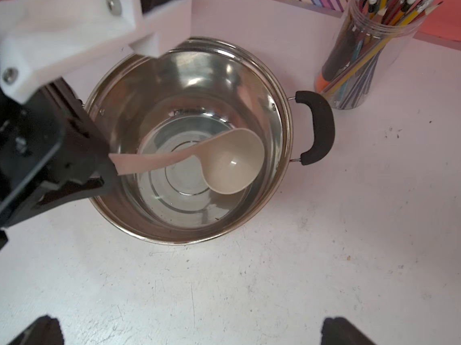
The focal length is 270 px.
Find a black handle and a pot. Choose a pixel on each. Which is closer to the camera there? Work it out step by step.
Black handle: pixel (318, 126), depth ≈ 30.5 cm
Pot: pixel (240, 71), depth ≈ 36.6 cm
Compare the depths: 30.5 < 36.6
Closer to the camera: black handle
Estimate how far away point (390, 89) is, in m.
0.44
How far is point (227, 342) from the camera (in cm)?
35.6
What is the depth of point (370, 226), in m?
0.38
